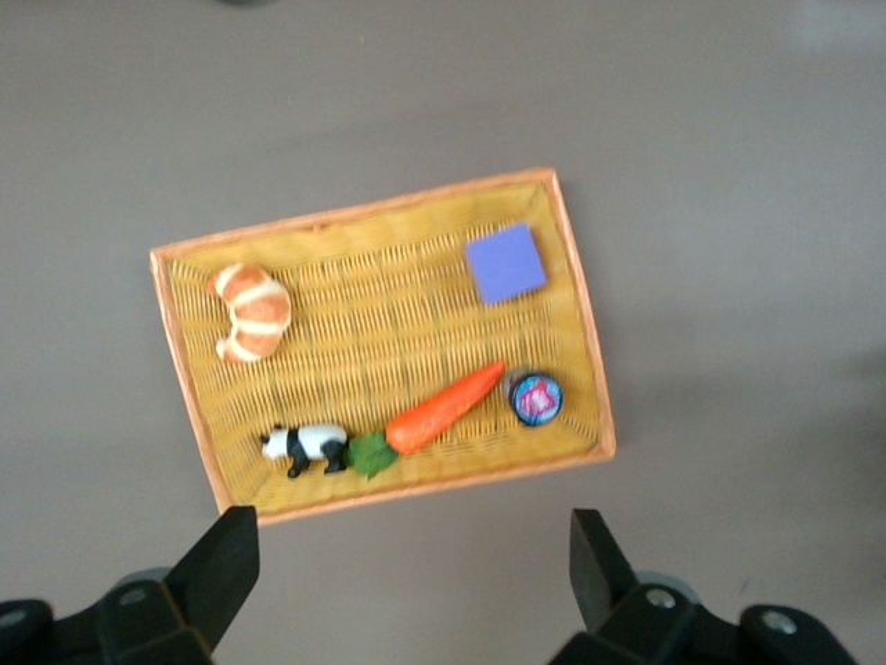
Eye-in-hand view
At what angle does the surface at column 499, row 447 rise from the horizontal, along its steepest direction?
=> 46 deg.
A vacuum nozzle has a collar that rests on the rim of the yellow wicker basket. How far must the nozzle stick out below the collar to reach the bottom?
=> 62 mm.
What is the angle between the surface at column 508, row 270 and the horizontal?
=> 0 deg.
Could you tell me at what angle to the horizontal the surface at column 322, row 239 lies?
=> 65 deg.
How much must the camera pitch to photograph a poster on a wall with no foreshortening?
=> 87 deg.
